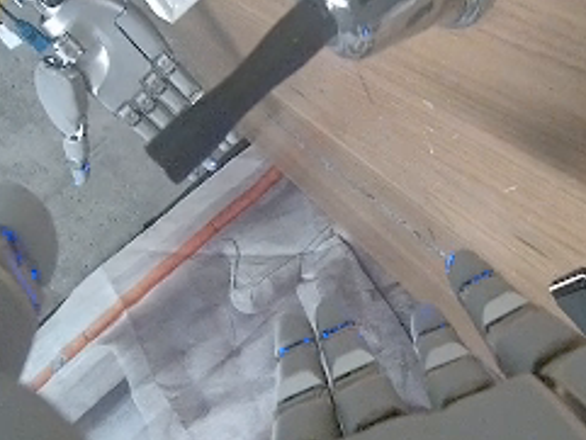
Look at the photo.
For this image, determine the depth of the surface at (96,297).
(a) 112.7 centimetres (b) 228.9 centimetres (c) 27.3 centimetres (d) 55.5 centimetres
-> a
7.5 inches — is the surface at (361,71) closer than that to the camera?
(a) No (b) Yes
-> a
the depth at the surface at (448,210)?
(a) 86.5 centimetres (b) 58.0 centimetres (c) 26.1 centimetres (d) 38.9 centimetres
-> d
